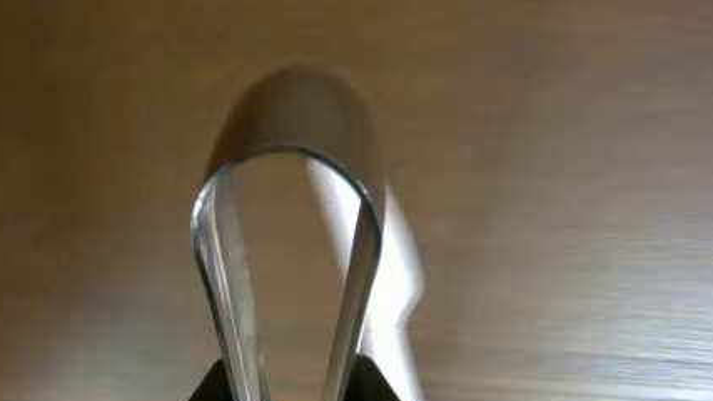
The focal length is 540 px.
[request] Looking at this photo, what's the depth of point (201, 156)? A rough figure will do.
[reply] Close to 22 centimeters.
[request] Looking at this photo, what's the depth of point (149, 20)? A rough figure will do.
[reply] Close to 20 centimeters.
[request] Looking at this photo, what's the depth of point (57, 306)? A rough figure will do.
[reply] Close to 24 centimeters.
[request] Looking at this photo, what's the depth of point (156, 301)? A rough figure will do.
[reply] Close to 24 centimeters.
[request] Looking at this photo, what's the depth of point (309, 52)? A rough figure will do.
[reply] Close to 21 centimeters.
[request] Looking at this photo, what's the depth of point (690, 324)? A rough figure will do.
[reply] Close to 25 centimeters.
